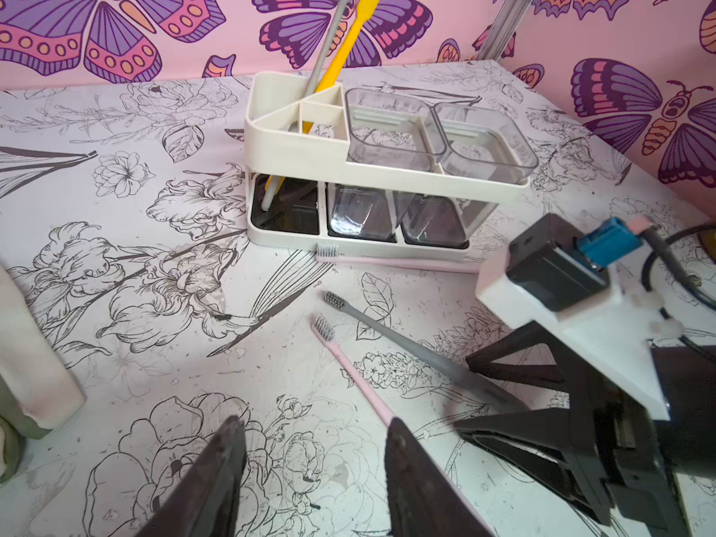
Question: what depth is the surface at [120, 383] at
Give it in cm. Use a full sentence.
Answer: Along the camera's viewing axis, the surface at [120, 383] is 18.1 centimeters out.

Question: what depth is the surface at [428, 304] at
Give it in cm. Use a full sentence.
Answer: Along the camera's viewing axis, the surface at [428, 304] is 28.8 centimeters out.

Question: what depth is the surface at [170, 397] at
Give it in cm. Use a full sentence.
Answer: Along the camera's viewing axis, the surface at [170, 397] is 18.7 centimeters out.

